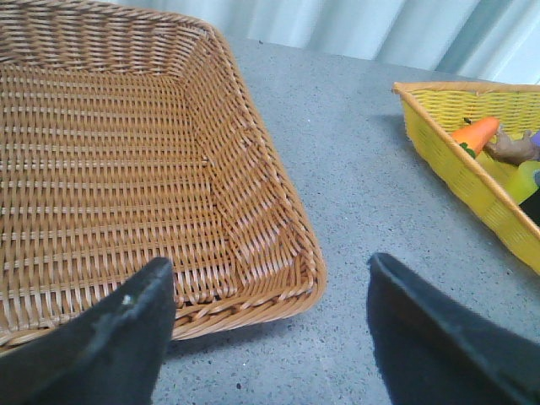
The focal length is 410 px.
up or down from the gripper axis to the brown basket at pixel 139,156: down
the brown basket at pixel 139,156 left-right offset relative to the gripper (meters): 0.11 left
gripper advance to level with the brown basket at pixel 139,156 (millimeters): 239
